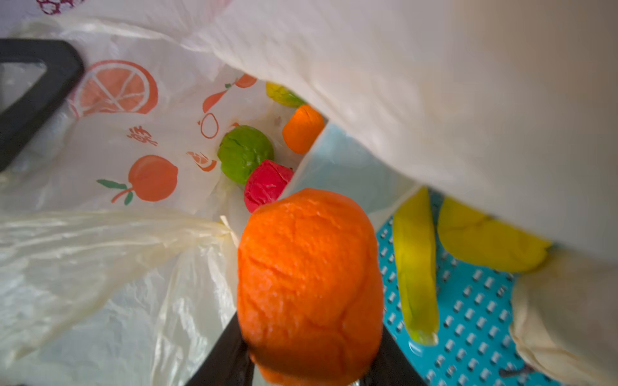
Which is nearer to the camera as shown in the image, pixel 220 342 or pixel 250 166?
pixel 220 342

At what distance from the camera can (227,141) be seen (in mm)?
276

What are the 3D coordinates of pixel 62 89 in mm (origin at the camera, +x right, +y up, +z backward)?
(-136, 51, -119)

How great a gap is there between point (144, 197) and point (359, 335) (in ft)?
0.625

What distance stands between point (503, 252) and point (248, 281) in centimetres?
16.5

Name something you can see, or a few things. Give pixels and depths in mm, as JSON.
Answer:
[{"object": "orange fruit", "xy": [309, 284], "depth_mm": 63}]

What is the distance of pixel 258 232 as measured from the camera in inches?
2.80

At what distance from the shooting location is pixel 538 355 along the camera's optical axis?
5.38 inches

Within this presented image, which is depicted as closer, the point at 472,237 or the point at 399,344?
the point at 472,237

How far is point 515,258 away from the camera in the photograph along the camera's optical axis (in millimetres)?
140

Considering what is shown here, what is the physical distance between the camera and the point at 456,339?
18.4 cm

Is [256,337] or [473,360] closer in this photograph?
[256,337]

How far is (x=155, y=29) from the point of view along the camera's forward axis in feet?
0.354

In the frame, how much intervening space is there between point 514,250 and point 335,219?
0.145 meters

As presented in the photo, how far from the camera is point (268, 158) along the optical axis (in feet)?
0.928

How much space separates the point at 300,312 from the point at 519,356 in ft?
0.716

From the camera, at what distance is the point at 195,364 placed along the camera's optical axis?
15.9cm

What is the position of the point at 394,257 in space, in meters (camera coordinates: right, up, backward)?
(0.089, -0.066, -0.220)
